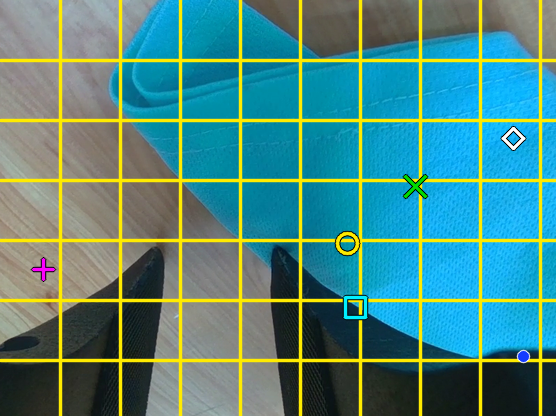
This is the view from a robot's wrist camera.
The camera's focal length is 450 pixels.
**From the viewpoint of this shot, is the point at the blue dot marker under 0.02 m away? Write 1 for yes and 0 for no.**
0

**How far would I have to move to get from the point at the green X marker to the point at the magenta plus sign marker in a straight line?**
0.124 m.

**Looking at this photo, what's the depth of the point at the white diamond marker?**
0.130 m.

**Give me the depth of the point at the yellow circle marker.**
0.145 m.

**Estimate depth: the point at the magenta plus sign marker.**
0.147 m.

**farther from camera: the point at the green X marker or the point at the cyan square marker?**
The point at the green X marker.

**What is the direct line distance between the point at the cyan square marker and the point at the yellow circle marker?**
0.047 m.

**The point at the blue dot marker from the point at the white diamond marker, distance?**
0.109 m.

